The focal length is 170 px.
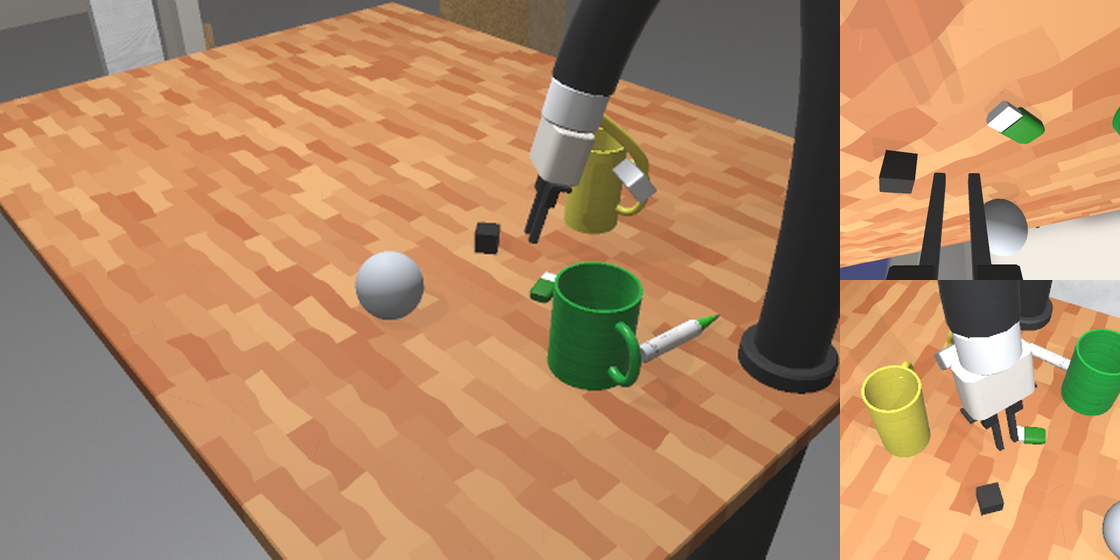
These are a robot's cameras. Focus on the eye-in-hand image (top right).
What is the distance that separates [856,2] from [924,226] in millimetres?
371

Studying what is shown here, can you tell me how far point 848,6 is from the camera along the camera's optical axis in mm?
71

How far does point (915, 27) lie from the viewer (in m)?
0.08

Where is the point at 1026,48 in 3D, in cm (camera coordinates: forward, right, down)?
(10.0, 2.6, -5.1)

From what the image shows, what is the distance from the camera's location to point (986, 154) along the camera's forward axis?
0.17m

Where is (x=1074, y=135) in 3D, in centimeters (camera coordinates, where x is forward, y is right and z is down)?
(17.1, 8.7, -0.4)

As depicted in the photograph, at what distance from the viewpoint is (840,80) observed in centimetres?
9.5

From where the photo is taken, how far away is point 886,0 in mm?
72

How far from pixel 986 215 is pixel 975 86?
184 millimetres

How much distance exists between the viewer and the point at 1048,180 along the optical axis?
243 mm

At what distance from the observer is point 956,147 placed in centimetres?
15.9

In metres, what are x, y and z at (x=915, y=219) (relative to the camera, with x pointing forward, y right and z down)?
(0.307, -0.117, 0.144)

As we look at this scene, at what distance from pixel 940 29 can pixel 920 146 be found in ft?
0.31

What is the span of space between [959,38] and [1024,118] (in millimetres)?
67

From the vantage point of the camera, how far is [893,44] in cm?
8.6

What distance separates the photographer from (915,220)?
315 millimetres
